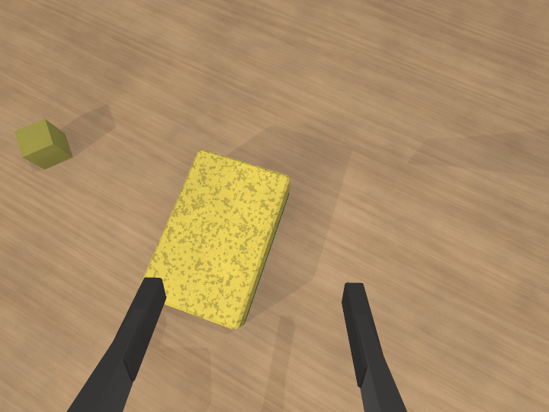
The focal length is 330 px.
In this image, the depth of the cube seen at x=43, y=144 is roughly 264 millimetres.
The sponge seen at x=219, y=238 is at a depth of 229 millimetres.
Depth comparison of the spot at x=209, y=6 and the spot at x=171, y=355: the farther is the spot at x=209, y=6.
Relative to the camera, the spot at x=150, y=66 sits at a depth of 312 millimetres.
